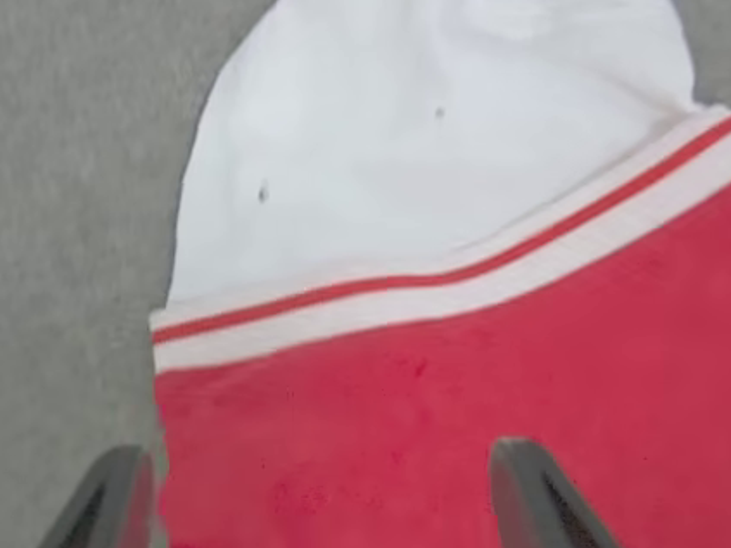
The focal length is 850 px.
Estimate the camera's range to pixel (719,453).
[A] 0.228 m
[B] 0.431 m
A
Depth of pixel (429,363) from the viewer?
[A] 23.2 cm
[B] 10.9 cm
A
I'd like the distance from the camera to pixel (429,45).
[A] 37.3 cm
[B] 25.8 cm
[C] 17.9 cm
B
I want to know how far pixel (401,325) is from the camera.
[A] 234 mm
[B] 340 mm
A
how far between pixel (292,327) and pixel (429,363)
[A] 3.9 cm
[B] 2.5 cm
A
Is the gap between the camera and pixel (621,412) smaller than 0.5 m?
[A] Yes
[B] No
A
